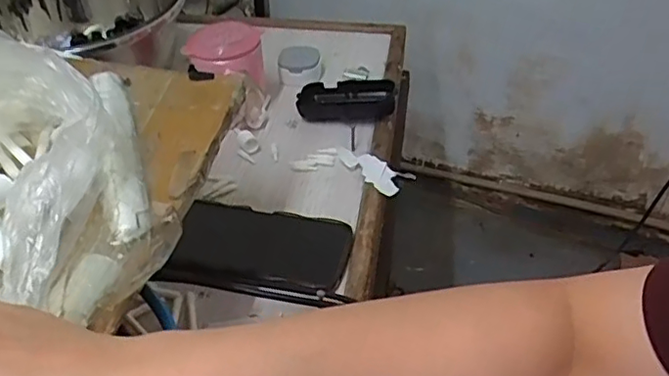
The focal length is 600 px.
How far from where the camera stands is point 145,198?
0.373m

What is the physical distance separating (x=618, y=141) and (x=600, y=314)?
1245 millimetres

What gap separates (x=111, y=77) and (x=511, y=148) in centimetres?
129.8

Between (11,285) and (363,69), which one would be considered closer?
(11,285)

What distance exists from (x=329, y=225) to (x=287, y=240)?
0.155 feet

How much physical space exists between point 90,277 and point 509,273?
1410mm

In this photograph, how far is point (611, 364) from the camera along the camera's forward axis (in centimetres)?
27.3

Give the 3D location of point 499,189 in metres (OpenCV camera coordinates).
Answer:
(0.465, 0.004, 1.682)

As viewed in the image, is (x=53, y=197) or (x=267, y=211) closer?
(x=53, y=197)

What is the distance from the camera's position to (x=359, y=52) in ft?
2.710

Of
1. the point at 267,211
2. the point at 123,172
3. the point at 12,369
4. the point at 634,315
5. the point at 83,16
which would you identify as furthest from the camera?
the point at 83,16

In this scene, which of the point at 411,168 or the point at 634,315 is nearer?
the point at 634,315

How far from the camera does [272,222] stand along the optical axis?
57.0 cm

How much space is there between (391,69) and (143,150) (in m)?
0.455

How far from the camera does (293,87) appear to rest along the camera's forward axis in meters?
0.767

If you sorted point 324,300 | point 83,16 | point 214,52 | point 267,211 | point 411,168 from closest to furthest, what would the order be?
point 324,300 → point 267,211 → point 214,52 → point 83,16 → point 411,168

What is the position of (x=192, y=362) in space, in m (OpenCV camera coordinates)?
(-0.054, 0.067, 0.228)

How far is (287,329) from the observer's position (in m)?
0.250

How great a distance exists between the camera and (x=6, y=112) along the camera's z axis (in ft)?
1.271

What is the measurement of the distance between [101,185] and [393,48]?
56.1 cm

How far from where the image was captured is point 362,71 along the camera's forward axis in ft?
2.536

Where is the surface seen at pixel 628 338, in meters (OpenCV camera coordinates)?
(0.133, 0.068, 0.270)

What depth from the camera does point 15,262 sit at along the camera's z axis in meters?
0.283
